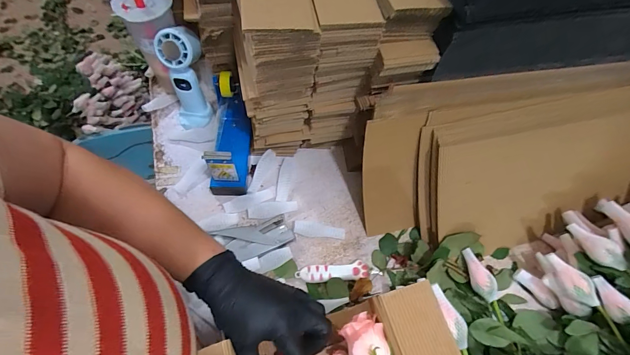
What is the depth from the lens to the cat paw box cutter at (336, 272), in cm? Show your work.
Edge pixels: (295, 276), (369, 268)
Real size across the view ≈ 12.2 cm
Size in the image = √((369 - 295)² + (276 - 268)²) = 74 px
Focal length ≈ 310 px
Depth = focal length · real size / size in the image = 310 · 12.2 / 74 = 51.1 cm
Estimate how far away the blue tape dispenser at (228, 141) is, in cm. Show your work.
Edge pixels: (230, 71), (224, 195)
Real size across the view ≈ 21.9 cm
Size in the image = √((230 - 224)² + (195 - 71)²) = 124 px
Depth = focal length · real size / size in the image = 310 · 21.9 / 124 = 54.8 cm
